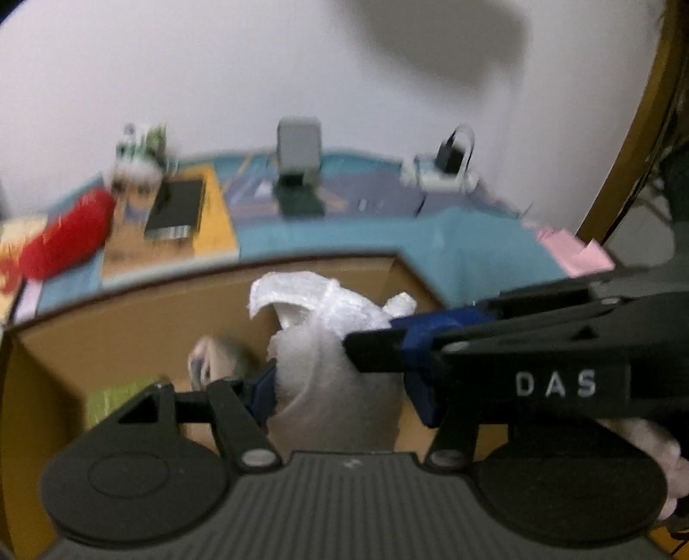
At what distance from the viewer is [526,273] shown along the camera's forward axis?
1.594 ft

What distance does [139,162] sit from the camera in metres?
0.378

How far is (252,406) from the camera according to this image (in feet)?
0.327

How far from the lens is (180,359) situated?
224 millimetres

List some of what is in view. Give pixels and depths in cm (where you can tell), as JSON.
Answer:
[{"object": "open cardboard box", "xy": [129, 328], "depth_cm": 18.4}, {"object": "red cushion", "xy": [65, 241]}, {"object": "bench", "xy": [387, 236], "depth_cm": 46.7}, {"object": "black notebook", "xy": [176, 206], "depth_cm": 39.8}, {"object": "stand", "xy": [299, 168], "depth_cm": 46.0}, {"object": "white power strip", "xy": [444, 176], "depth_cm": 62.1}]

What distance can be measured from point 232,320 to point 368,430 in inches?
5.55

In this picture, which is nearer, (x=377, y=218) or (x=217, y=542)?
(x=217, y=542)

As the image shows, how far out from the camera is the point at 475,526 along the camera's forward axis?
0.129 ft

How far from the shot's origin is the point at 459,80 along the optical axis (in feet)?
1.834

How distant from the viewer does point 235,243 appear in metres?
0.380

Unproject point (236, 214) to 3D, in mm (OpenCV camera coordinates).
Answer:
(-174, -105, 440)

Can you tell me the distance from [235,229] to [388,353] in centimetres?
35.3

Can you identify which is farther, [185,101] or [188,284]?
[185,101]

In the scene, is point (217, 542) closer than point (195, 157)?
Yes

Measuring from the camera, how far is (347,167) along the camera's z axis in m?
0.614

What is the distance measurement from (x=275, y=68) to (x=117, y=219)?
13.54 inches

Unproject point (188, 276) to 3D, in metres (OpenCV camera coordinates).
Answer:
(-0.114, -0.007, 0.199)

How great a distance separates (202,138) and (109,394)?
1.457 feet
